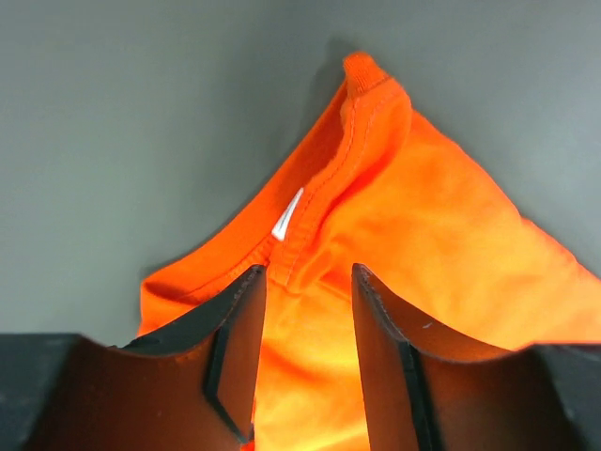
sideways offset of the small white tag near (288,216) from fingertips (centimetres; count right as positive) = -0.9
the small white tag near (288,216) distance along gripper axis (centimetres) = 3.5
